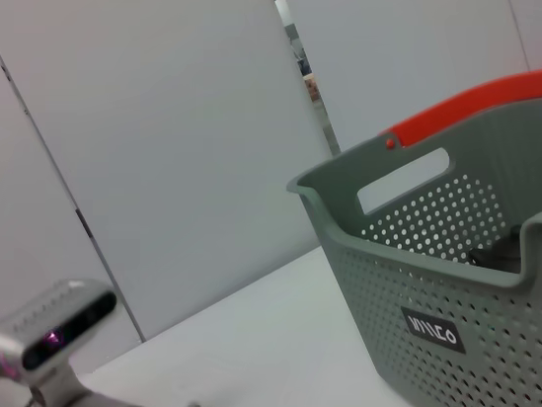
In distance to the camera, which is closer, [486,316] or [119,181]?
[486,316]

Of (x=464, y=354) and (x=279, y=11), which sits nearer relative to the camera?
(x=464, y=354)

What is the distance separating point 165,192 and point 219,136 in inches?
4.48

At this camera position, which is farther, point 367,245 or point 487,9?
point 487,9

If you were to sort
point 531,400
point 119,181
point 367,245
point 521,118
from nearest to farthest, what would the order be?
point 531,400, point 367,245, point 521,118, point 119,181

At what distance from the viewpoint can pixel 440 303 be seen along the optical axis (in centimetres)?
35.4

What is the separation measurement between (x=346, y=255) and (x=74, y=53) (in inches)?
20.89

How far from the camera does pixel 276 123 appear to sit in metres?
0.91

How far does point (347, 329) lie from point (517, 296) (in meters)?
0.37

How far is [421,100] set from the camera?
744 mm

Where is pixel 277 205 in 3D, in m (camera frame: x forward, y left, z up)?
(0.927, -0.011, -0.004)

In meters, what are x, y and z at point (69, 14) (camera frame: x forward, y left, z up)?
(0.793, 0.265, 0.249)

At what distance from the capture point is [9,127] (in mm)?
783

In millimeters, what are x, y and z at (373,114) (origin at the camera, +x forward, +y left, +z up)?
(849, -146, 127)

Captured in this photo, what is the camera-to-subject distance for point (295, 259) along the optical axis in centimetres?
94.7

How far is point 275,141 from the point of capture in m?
0.91

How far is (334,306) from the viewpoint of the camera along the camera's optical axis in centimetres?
71.4

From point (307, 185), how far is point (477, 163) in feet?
0.62

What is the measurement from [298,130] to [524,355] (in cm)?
65.2

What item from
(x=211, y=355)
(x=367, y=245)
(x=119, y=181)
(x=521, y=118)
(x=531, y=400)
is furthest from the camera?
(x=119, y=181)

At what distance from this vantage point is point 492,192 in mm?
602

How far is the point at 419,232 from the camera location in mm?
582

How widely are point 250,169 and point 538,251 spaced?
665 mm
